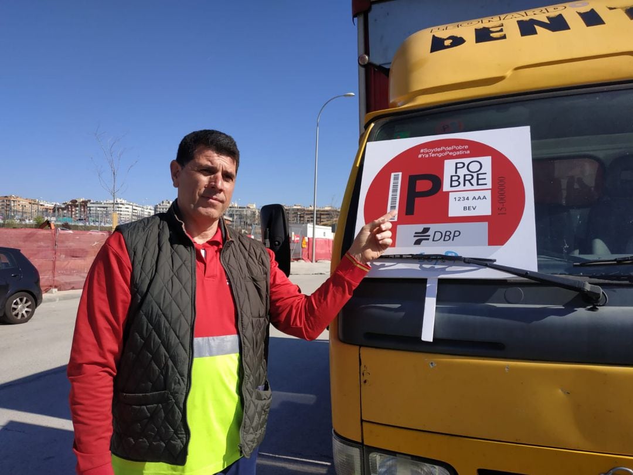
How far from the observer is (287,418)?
4238mm

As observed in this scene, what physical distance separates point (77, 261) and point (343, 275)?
1408 centimetres

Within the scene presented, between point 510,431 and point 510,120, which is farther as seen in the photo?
point 510,120

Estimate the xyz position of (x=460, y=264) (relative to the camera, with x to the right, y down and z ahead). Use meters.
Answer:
(0.55, 0.10, 1.59)

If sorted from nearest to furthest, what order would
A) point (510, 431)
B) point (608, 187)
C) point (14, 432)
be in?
point (510, 431), point (608, 187), point (14, 432)

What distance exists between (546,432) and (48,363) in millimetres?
6576

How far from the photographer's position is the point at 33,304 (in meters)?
8.90

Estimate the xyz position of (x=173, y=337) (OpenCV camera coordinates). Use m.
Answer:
(-0.53, 0.37, 1.58)

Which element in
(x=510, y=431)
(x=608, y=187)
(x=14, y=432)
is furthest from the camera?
(x=14, y=432)

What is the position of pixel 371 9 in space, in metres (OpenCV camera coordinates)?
(0.39, -1.60, 2.96)

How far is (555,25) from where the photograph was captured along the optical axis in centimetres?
203

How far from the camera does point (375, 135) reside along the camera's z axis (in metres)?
2.13

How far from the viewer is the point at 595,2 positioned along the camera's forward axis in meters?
2.12

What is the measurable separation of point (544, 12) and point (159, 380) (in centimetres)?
254

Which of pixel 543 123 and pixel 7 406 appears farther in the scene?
pixel 7 406

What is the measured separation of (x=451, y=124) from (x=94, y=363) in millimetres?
1827

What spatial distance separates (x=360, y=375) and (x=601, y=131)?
1.48 metres

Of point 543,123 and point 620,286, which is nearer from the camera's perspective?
point 620,286

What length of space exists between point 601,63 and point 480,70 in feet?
1.62

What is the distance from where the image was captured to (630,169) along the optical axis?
5.71ft

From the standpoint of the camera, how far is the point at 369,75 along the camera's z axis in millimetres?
2951

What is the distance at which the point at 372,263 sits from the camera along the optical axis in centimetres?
173

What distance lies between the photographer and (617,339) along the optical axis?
133 cm
